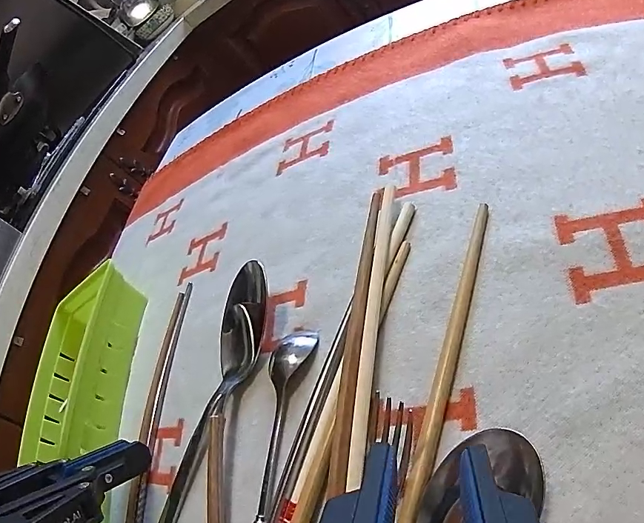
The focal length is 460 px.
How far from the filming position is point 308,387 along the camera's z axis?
0.20 metres

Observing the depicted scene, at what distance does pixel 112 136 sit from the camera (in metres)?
0.67

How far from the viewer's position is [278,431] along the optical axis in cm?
19.7

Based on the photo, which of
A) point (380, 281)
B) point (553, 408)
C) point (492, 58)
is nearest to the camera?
point (553, 408)

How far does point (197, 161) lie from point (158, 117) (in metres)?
0.39

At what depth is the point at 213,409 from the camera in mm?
230

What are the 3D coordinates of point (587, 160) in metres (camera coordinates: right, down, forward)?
(0.118, -0.052, 0.181)

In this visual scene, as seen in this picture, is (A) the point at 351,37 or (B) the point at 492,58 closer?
(B) the point at 492,58

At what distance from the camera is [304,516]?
161 mm

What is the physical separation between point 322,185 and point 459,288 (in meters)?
0.14

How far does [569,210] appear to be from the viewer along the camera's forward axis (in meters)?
0.17

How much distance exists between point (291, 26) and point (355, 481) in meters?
0.93

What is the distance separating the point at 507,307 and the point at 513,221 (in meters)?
0.04

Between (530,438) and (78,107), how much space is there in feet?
3.74

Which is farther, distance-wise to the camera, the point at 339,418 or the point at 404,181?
the point at 404,181

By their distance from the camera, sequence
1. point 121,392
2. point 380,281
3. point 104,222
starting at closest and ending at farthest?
point 380,281
point 121,392
point 104,222

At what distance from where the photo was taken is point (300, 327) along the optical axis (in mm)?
229

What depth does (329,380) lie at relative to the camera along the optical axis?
0.20 metres

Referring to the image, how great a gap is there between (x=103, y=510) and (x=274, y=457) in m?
0.17

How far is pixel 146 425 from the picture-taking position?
0.27 metres

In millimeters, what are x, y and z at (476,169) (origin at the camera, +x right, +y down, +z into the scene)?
(75, -49, 218)

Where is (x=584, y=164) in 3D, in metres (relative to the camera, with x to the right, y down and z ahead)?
(0.116, -0.050, 0.181)
